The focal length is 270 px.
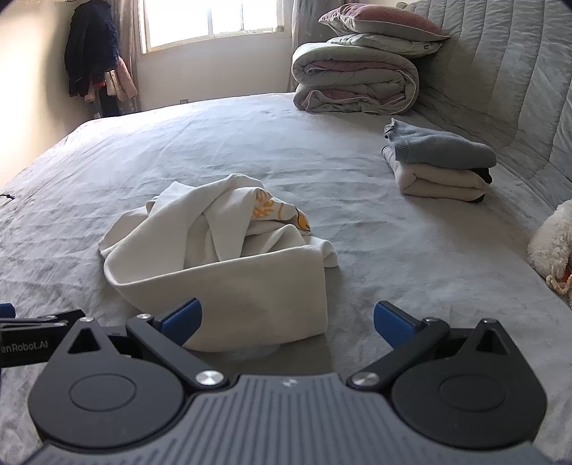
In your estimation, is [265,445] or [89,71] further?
[89,71]

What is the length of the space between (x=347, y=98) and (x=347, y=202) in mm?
677

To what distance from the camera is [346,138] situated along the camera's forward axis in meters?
0.65

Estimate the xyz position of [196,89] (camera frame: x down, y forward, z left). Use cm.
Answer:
(-137.7, 209.2, 85.2)

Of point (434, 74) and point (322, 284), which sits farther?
point (434, 74)

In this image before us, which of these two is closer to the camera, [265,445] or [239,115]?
[265,445]

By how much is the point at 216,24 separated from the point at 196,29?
193 millimetres

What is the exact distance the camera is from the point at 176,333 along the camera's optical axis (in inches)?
3.88

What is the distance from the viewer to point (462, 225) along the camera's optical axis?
1.162 feet

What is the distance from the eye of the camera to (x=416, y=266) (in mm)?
294

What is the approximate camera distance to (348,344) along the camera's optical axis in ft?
0.72

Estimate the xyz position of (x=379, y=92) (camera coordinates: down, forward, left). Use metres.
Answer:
(-0.553, 0.865, -0.348)

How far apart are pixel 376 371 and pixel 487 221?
1.435 ft

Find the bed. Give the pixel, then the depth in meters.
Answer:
[250, 143], 0.643 meters

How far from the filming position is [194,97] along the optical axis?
2.13 m

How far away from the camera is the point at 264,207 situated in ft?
0.96

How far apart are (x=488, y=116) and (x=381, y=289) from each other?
72.6 centimetres

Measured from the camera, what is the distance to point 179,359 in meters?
0.06

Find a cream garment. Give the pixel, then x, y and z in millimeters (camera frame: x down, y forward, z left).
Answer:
(218, 264), at (19, 193, 51)
